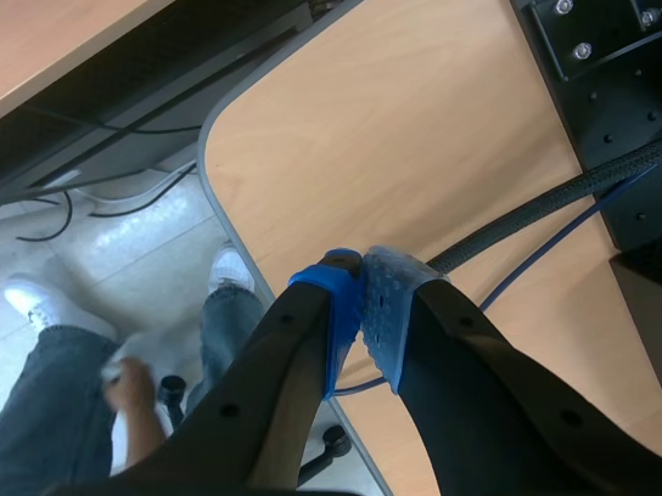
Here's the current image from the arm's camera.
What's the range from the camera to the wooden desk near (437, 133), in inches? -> 13.1 in
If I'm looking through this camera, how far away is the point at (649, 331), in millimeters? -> 342 mm
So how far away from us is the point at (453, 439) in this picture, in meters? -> 0.091 m
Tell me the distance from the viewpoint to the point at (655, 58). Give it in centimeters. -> 30.8 cm
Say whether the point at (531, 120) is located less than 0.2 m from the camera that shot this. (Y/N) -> N
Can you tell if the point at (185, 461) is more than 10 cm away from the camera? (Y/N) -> N
